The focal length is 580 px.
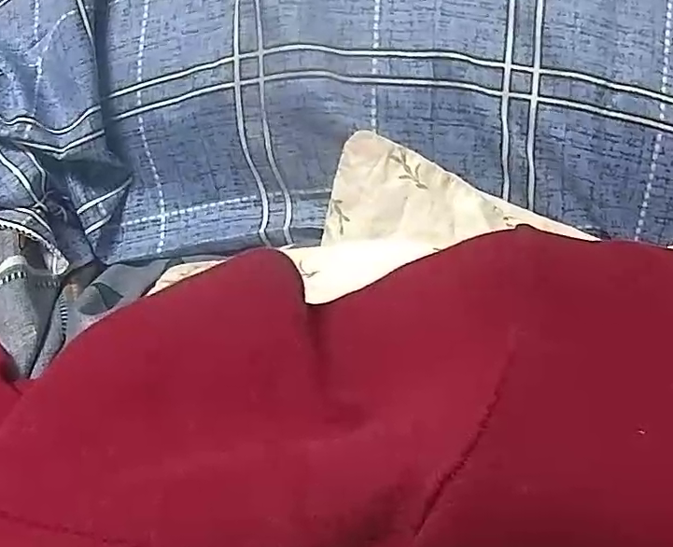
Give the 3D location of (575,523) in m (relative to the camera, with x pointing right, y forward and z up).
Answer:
(0.058, 0.122, -0.059)

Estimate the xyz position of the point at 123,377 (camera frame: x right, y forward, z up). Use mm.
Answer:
(-68, 173, -29)

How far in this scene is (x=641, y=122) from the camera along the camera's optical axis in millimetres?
263

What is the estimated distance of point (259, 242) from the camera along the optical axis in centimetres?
34.1

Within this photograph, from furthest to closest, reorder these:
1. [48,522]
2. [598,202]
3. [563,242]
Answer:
[598,202], [563,242], [48,522]

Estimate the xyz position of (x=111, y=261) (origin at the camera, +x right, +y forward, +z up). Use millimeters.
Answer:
(-148, 362, 14)

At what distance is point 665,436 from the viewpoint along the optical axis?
14.0 cm

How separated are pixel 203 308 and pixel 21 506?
8.8cm

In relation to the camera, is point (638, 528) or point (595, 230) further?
point (595, 230)

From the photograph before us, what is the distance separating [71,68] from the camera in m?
0.33

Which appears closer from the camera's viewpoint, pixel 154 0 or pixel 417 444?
pixel 417 444

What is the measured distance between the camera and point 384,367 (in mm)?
187

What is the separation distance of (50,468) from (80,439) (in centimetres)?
1.3

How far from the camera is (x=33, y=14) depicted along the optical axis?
32.8 centimetres

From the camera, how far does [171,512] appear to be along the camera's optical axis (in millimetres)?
141

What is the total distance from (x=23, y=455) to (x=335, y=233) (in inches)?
7.36

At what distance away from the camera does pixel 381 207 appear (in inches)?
11.13

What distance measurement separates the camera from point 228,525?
13.8 centimetres

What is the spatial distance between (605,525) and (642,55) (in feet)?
0.80

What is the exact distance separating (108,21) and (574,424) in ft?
1.19

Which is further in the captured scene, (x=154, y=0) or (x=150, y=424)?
(x=154, y=0)

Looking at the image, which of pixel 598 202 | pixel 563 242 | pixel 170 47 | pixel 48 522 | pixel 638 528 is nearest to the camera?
pixel 638 528

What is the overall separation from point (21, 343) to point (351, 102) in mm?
213
